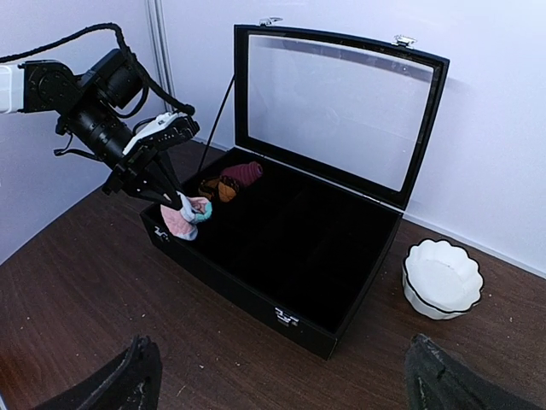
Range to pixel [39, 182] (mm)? 508 millimeters
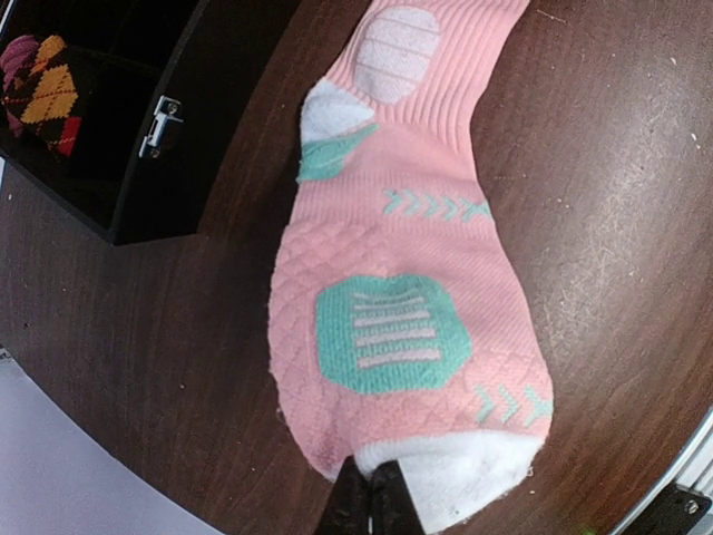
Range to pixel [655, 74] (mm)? 161 millimeters
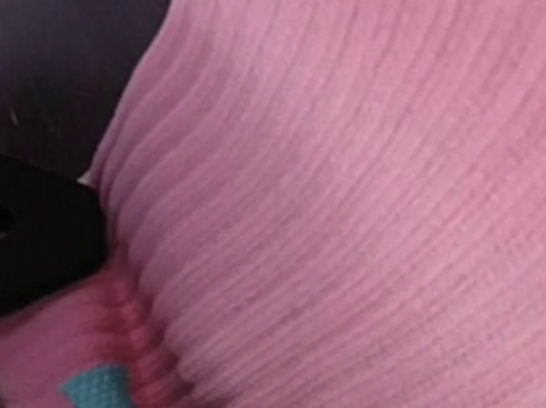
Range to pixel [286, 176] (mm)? 77 millimeters
